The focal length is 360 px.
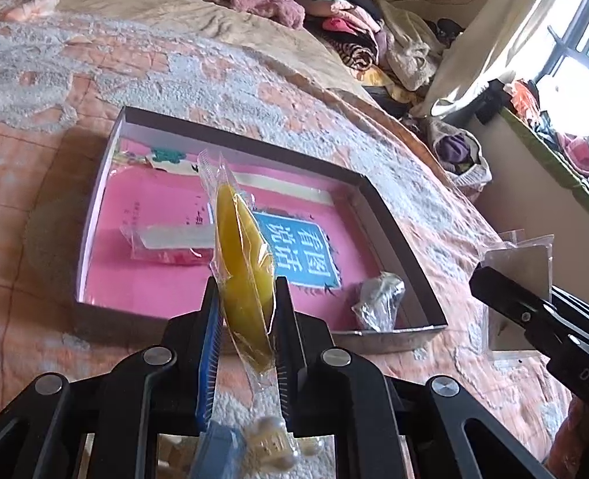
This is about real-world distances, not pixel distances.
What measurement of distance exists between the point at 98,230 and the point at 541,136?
2133 millimetres

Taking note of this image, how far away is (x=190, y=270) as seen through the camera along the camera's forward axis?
0.256 meters

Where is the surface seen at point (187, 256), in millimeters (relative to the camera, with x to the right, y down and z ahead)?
(-79, 14, 255)

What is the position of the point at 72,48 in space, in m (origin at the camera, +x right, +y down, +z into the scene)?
(-0.330, -0.287, 0.401)

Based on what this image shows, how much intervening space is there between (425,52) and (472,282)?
5.964 ft

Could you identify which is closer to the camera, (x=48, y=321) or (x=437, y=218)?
(x=48, y=321)

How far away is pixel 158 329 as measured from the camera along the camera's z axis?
18.2cm

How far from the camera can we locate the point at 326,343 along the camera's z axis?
0.301 feet

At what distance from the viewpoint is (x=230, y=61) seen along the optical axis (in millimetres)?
649

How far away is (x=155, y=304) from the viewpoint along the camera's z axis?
0.222 m

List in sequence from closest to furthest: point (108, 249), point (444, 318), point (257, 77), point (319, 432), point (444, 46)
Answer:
point (319, 432)
point (108, 249)
point (444, 318)
point (257, 77)
point (444, 46)

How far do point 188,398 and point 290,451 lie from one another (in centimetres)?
13.9

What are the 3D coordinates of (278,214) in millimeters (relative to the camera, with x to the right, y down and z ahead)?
(-17, -26, 359)

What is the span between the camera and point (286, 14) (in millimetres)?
1280

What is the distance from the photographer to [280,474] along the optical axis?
0.626 feet

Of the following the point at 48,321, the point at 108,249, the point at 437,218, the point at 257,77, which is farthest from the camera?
the point at 257,77

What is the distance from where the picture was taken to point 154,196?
288 millimetres

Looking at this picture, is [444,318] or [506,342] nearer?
[506,342]

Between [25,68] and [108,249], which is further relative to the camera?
[25,68]

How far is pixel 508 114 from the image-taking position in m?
1.681

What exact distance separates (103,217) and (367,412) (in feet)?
0.807

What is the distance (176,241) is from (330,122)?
0.497 m

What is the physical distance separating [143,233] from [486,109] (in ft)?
6.946
